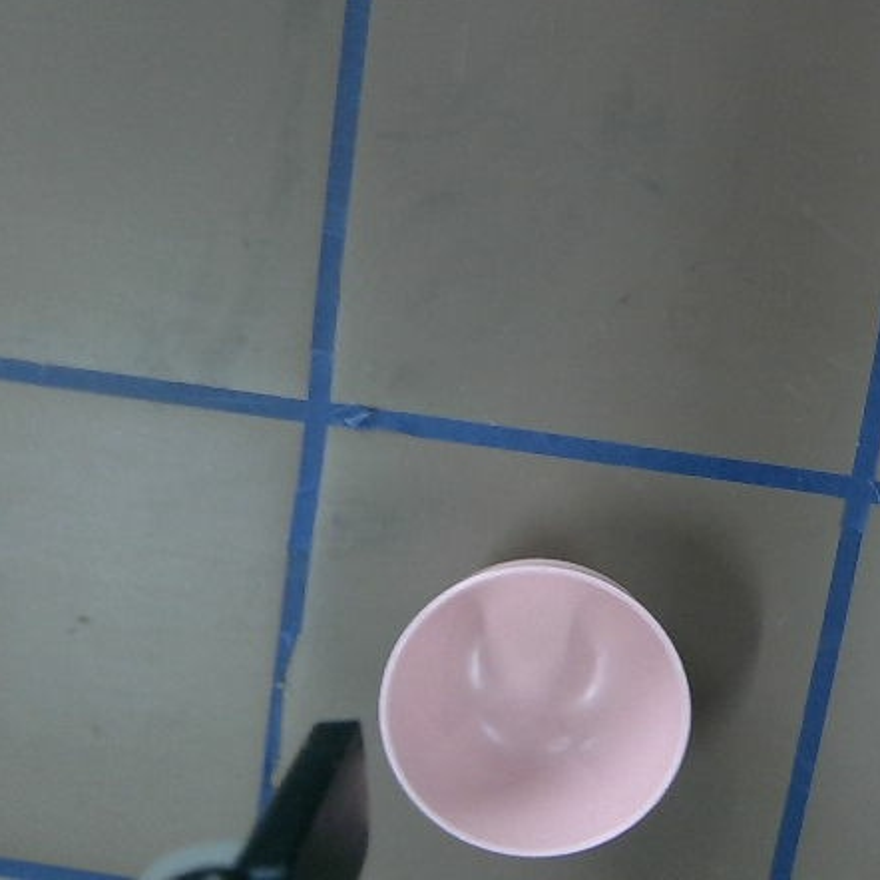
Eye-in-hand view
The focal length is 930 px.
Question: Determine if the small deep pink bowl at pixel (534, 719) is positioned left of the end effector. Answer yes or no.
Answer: yes

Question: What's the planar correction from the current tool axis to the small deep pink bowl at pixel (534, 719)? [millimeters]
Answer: You'd move 31 mm to the left and 108 mm down.

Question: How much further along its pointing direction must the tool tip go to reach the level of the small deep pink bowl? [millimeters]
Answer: About 241 mm, forward only.

